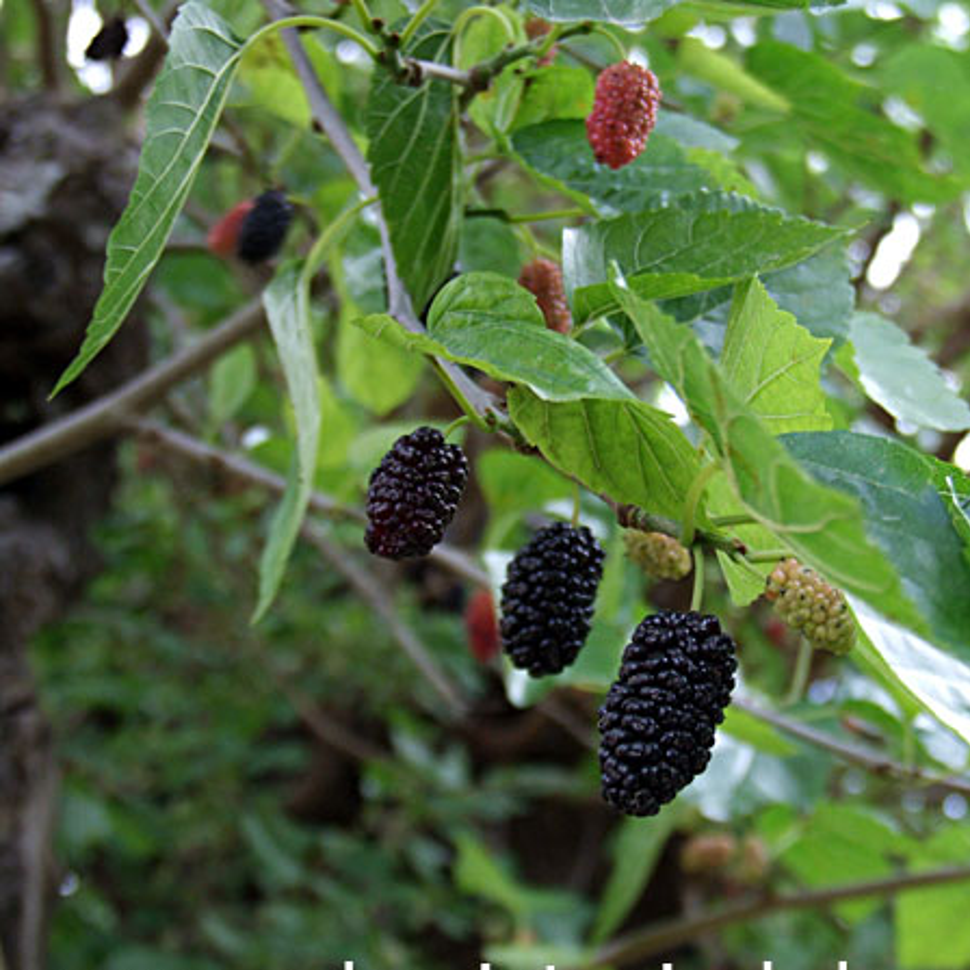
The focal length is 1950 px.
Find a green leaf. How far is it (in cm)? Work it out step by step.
Location: (304, 423)
Opposite edges: (252, 622), (295, 263)
Span in pixels = sqrt((295 - 252)^2 + (622 - 263)^2) = 362 px
Actual span: about 5.8 cm
Depth = focal length * actual span / span in pixels = 1950 * 5.8 / 362 = 31.2 cm
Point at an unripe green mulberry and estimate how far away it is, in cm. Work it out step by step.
Location: (810, 607)
Opposite edges: (774, 570), (851, 646)
Span in pixels = sqrt((851 - 774)^2 + (646 - 570)^2) = 108 px
Actual span: about 1.4 cm
Depth = focal length * actual span / span in pixels = 1950 * 1.4 / 108 = 25.3 cm
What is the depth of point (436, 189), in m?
0.293
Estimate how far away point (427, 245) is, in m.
0.294
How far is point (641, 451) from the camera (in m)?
0.257
